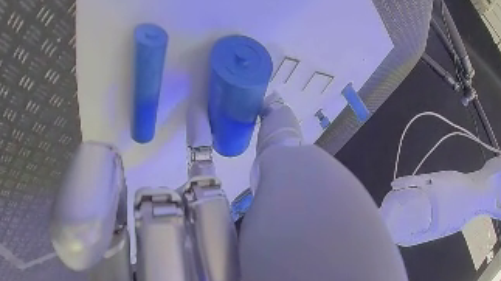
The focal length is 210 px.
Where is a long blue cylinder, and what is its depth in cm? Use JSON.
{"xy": [152, 41], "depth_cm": 7.1}
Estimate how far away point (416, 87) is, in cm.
57.8
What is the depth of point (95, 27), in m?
0.063
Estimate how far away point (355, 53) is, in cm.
21.0
